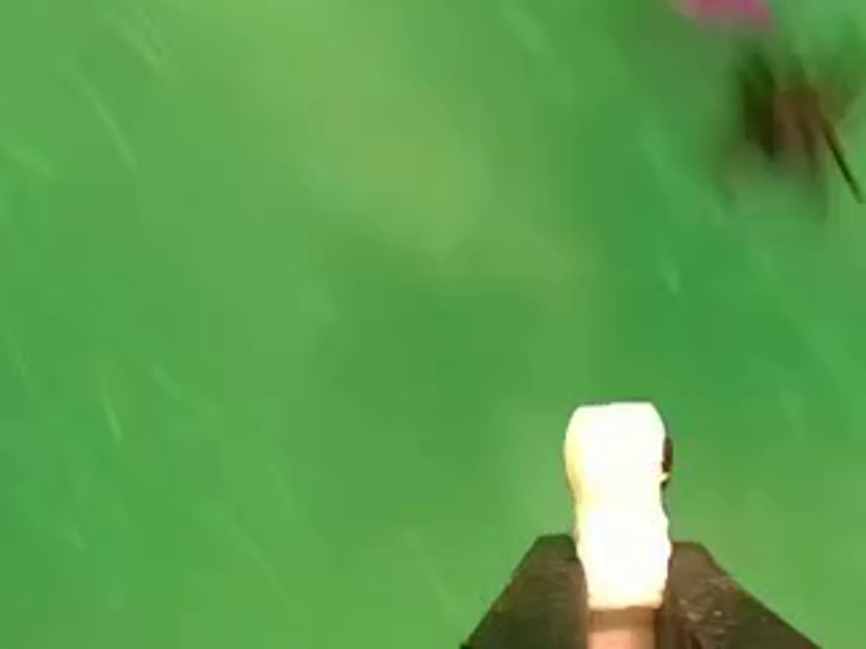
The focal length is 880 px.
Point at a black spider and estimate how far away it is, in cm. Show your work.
Location: (794, 105)
Opposite edges: (787, 167), (819, 81)
Size in pixels = √((819 − 787)² + (167 − 81)²) = 92 px
True size ≈ 1.6 cm
Depth = focal length × true size / size in pixels = 880 × 1.6 / 92 = 15.3 cm
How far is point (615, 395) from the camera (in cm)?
17.0
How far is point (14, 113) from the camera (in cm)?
16.6
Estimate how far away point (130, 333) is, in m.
0.17
